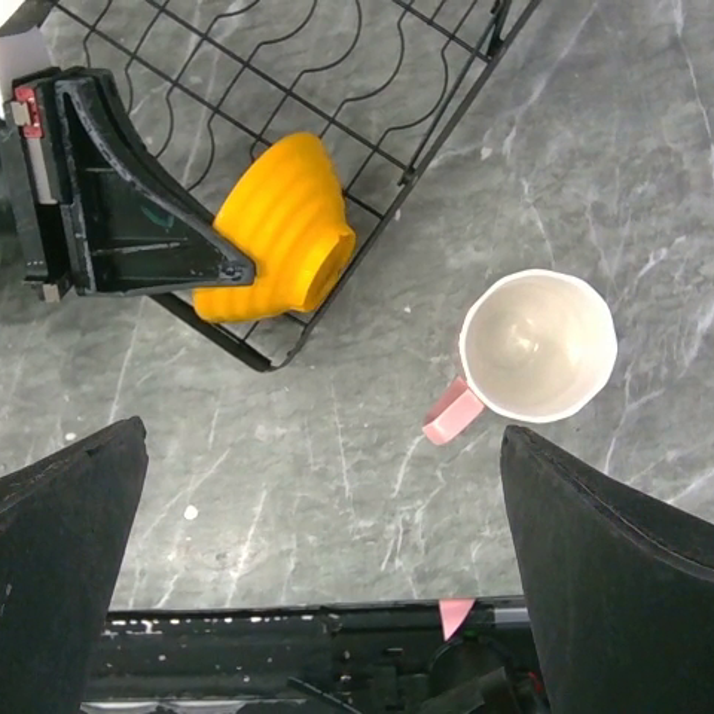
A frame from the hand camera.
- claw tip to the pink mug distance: 0.290 m
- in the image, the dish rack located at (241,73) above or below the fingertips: above
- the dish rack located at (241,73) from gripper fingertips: 0.382 m
